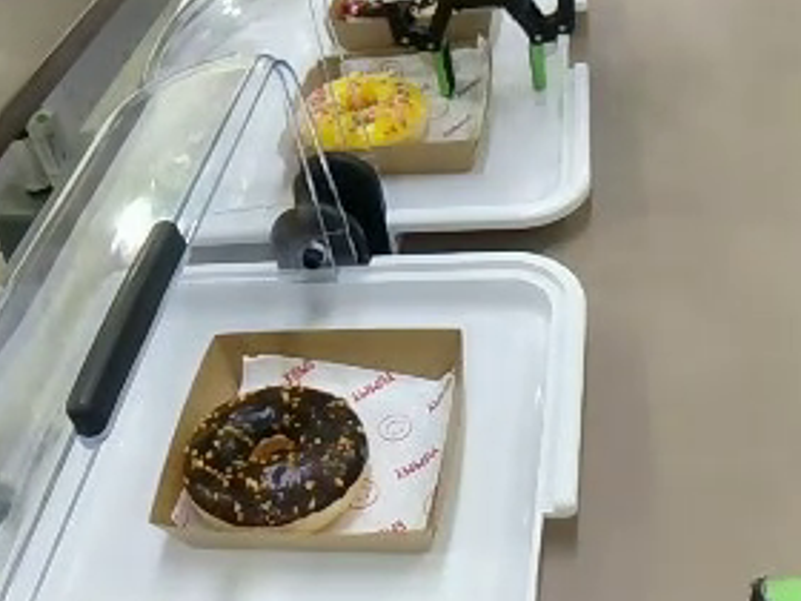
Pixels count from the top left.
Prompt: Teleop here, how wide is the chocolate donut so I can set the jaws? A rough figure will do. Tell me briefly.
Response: Looks like 0.09 meters.

